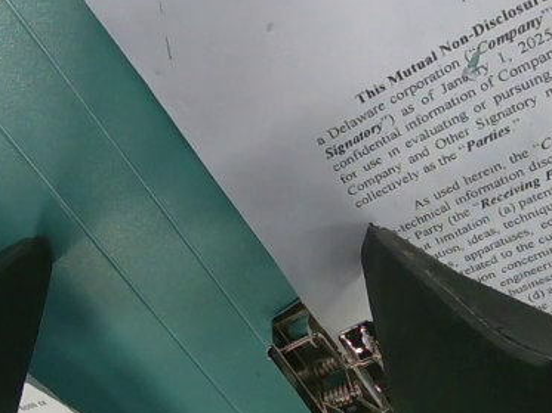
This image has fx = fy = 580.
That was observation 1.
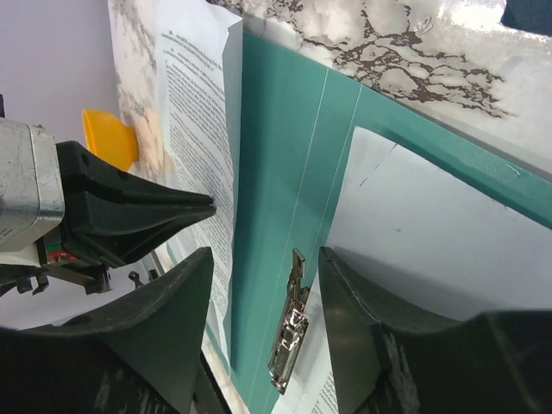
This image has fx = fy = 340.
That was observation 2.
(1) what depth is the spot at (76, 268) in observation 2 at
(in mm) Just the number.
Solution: 207
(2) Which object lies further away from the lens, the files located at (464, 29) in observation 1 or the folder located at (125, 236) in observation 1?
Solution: folder
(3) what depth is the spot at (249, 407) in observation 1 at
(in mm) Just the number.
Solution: 182
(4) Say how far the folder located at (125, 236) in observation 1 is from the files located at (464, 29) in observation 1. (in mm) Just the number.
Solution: 94
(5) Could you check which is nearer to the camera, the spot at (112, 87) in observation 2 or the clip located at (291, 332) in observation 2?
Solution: clip located at (291, 332) in observation 2
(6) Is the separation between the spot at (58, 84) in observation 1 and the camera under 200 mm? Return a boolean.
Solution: true
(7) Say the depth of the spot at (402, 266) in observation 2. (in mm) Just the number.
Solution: 127
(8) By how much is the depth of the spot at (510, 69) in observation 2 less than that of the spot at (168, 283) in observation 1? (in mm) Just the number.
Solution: 70
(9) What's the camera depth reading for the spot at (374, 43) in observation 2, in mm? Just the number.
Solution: 120
